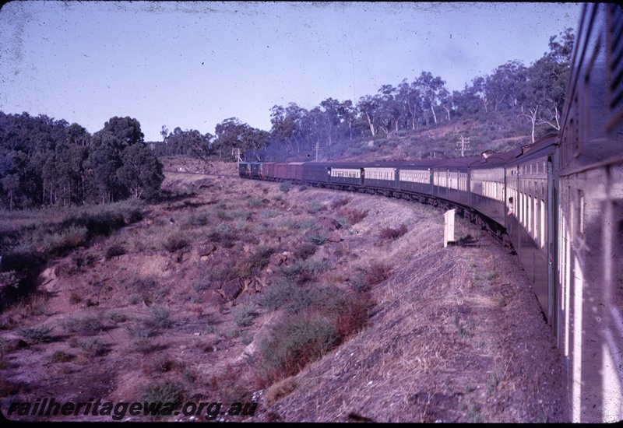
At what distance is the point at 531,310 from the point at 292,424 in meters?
4.30

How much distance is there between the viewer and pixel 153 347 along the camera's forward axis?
13984mm

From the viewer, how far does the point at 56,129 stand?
46.2 m

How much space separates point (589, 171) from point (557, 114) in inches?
1846

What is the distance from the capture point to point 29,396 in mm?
10617

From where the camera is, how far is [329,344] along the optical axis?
1052cm

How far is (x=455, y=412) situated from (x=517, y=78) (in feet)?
267

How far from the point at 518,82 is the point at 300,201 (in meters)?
43.0

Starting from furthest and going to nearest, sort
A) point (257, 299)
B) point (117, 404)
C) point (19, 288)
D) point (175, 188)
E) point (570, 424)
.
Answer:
point (175, 188), point (19, 288), point (257, 299), point (117, 404), point (570, 424)

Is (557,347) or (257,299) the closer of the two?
(557,347)

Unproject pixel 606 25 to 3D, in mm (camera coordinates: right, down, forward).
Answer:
(1610, -1031, 2959)

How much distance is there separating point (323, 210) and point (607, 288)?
108 feet

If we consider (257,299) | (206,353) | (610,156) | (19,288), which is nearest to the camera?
(610,156)

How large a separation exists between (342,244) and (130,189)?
88.2ft

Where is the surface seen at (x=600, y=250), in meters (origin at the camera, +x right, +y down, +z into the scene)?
(1.94, 0.25, 3.65)

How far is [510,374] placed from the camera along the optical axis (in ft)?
19.4

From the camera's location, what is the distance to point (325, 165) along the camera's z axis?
48812 millimetres

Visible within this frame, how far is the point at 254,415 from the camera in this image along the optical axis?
8.09m

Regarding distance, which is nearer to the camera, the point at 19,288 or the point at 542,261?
the point at 542,261

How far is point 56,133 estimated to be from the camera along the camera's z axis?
45.5 m

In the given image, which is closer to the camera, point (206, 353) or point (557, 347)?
point (557, 347)

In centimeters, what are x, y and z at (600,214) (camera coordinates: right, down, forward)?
(188, 0, 354)

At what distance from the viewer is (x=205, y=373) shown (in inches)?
457
